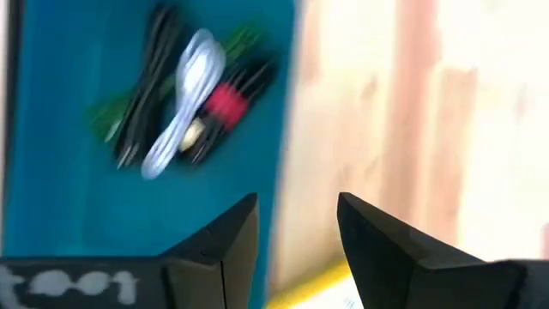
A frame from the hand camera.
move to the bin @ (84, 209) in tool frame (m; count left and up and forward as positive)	[0.18, -0.07, 0.12]
